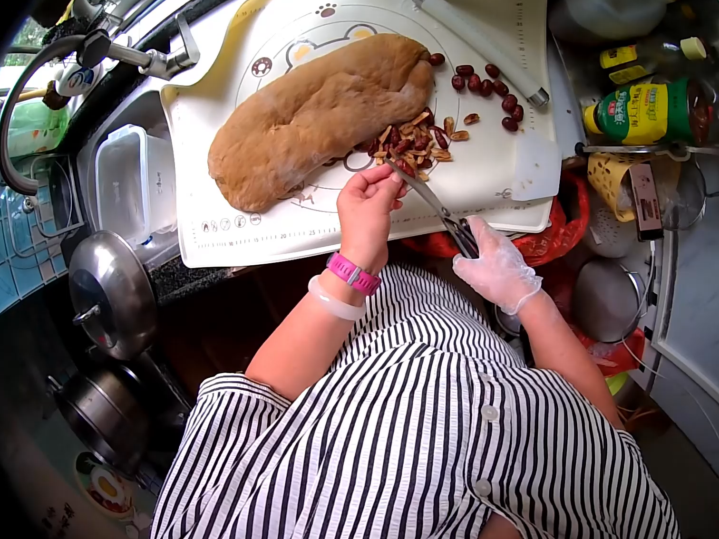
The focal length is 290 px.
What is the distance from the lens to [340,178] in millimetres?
421

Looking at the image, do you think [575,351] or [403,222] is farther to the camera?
[403,222]

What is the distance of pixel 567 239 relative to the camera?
480mm

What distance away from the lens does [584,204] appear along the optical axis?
0.42 m

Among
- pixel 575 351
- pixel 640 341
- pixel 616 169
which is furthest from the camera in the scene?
pixel 640 341

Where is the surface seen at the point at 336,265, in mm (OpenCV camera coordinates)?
(-25, -5, 319)

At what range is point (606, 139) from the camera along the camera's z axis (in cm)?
30.0

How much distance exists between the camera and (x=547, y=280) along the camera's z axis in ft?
2.80

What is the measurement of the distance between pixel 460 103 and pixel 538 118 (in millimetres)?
134

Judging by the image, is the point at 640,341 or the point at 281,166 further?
the point at 640,341

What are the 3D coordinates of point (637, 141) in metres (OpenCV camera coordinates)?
(0.373, -0.180, 0.231)

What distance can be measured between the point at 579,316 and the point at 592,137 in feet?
1.73

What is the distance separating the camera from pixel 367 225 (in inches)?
12.37

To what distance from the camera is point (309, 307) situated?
1.049 feet

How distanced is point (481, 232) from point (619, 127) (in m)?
0.28

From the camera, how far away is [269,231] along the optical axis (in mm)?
452

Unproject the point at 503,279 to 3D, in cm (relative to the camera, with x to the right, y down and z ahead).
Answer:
(16.2, 1.2, 30.2)

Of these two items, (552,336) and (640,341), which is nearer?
(552,336)

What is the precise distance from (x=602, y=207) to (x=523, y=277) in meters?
0.41

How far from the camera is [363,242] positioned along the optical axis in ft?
1.02

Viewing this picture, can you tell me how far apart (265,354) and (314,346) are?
0.207 ft

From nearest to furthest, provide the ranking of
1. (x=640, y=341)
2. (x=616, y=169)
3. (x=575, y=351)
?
1. (x=575, y=351)
2. (x=616, y=169)
3. (x=640, y=341)

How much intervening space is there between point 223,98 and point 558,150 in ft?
1.84
